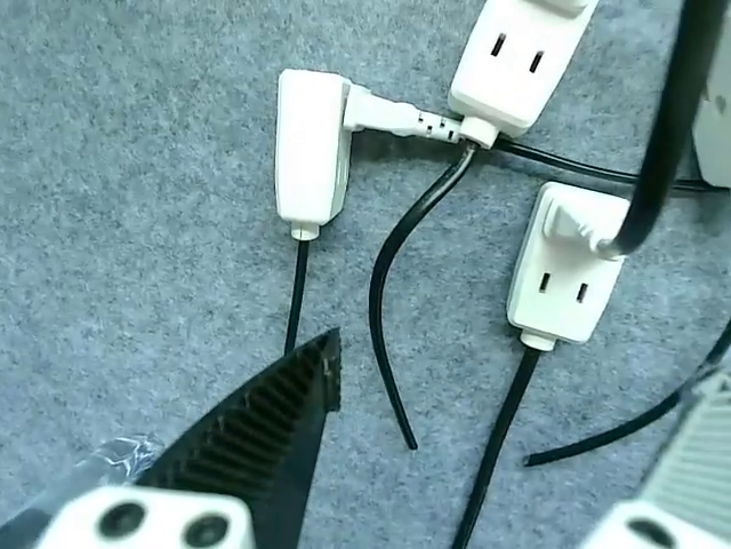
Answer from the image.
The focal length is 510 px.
- distance from the spot at pixel [443, 461] to the plug at [571, 217] in centimetres?
- I'd say 11.6 cm.
- How far off is the white outlet at [519, 58] from whoever took this picture in centimetres?
- The white outlet at [519, 58] sits about 14.6 cm away.
- whether the plug at [571, 217] is farther from the viewer than the spot at pixel [443, 461]
Answer yes or no.
- no
- At what distance from the camera does the spot at pixel [538, 503] appear in centimetres?
- Approximately 20.4 cm.
